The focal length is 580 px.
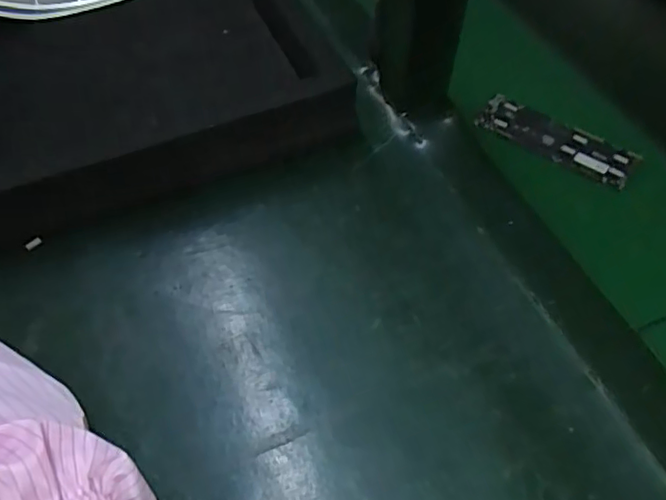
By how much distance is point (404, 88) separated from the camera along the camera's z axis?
0.454 metres

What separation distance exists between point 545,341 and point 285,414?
0.525ft

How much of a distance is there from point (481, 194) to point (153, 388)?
0.252 metres

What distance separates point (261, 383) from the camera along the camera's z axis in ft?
1.111

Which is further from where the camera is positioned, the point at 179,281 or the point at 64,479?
the point at 179,281

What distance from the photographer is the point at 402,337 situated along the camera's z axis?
357mm

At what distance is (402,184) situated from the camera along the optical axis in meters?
0.423

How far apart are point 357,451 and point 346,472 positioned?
0.50 inches

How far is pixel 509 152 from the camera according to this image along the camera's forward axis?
0.444 metres

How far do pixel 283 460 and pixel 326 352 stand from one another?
0.219ft

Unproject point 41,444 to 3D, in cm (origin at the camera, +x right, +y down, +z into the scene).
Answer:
(-12.7, 8.5, 25.4)

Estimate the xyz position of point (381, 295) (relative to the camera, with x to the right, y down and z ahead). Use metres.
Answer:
(0.031, 0.029, 0.373)

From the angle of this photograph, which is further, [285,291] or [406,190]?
[406,190]

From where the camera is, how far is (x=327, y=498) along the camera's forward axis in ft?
0.990

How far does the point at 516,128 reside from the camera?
45.9cm

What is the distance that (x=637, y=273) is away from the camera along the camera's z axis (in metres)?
0.381

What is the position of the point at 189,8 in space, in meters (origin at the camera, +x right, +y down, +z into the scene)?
(-0.138, -0.232, 0.560)

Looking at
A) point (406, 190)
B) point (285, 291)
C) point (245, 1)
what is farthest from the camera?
point (245, 1)

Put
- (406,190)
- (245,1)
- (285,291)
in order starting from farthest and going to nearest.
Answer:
1. (245,1)
2. (406,190)
3. (285,291)

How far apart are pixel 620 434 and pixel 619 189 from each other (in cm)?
19.4

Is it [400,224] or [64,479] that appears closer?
[64,479]

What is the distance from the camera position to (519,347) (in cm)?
34.8

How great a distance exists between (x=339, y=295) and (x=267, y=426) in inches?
3.70
